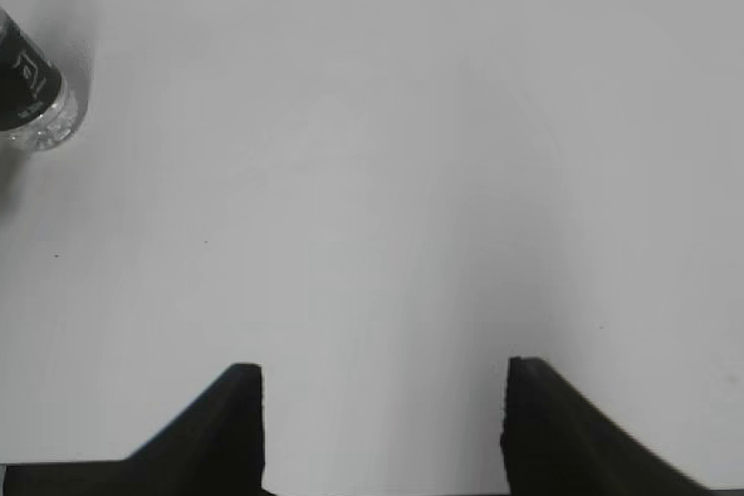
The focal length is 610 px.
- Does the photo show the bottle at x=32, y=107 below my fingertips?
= no
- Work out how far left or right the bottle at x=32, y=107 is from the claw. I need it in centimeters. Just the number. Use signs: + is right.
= -22.2
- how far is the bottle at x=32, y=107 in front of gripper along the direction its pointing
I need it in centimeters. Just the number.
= 31.7
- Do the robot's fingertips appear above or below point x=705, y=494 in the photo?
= above
